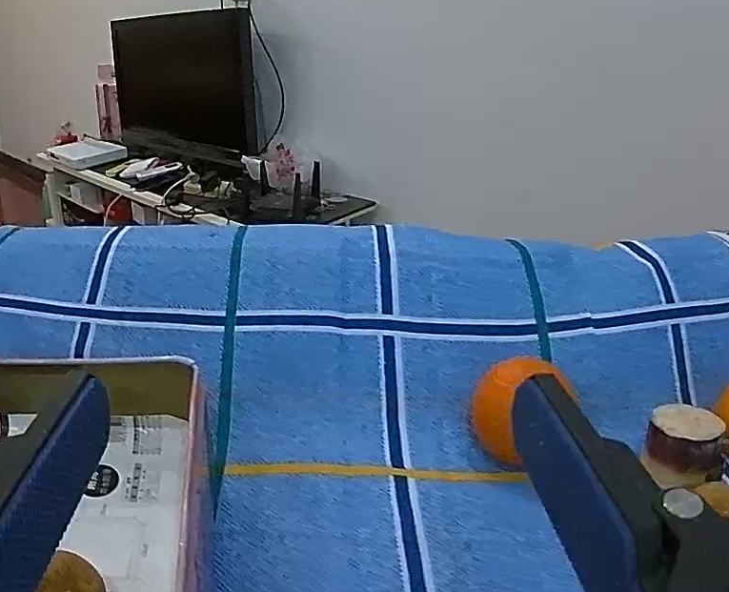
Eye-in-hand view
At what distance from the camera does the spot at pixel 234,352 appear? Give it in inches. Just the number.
11.2
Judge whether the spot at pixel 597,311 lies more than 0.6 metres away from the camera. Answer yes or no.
no
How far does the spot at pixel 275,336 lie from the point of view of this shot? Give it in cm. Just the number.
28.8
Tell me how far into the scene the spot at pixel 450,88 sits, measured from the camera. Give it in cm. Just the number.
134.8
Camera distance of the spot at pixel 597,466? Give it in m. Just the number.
0.086
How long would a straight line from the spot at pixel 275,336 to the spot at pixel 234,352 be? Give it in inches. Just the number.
0.9
